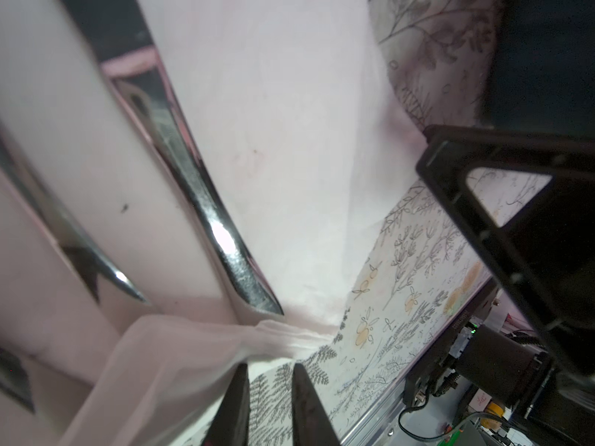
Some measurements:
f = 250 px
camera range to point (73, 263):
53 mm.
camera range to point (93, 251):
55 mm.
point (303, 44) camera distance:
75 mm.
